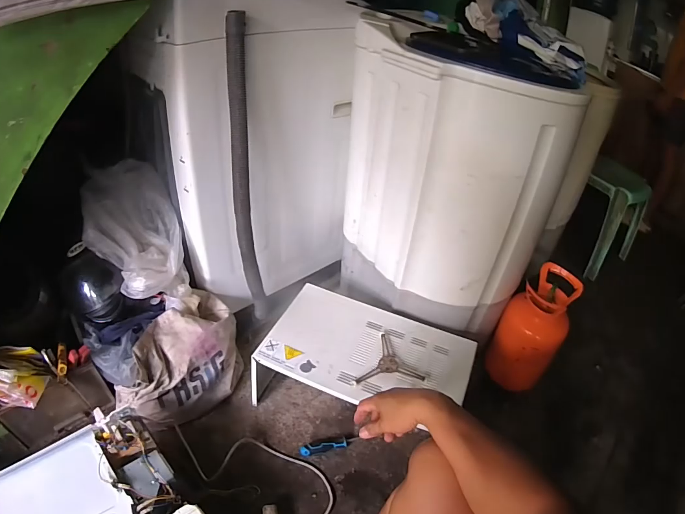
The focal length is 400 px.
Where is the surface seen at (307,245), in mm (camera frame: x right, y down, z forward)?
(-95, -30, 1097)

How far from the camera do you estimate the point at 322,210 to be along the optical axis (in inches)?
43.05

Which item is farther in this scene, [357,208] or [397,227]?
[357,208]

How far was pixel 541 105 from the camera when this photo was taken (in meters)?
0.617

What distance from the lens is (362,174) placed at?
0.939 m

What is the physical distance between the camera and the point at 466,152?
27.10 inches

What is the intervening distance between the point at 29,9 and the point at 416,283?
3.005ft

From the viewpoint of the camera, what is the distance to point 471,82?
2.000 feet

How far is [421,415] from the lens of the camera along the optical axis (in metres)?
0.494

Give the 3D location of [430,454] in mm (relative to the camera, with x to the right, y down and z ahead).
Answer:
(116, 254, 462)

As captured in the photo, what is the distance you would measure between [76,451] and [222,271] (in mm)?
557

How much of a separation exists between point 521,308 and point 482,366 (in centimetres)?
25.9

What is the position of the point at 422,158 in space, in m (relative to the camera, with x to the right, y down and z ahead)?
(0.155, -0.190, 0.747)

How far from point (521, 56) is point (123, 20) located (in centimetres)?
77.3

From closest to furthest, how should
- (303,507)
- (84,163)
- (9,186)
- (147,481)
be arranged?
(9,186) < (147,481) < (303,507) < (84,163)

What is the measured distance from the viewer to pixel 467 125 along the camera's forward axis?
65.6 cm

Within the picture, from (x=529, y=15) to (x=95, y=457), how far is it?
134.6 cm

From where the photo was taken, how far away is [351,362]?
836 mm

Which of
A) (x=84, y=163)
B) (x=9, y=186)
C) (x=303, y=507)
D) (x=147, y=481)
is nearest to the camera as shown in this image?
(x=9, y=186)

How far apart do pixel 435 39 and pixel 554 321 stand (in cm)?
71.0

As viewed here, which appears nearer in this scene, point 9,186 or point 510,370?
point 9,186

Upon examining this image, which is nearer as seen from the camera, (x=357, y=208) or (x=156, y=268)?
(x=156, y=268)

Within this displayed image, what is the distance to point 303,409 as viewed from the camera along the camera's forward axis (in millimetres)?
991
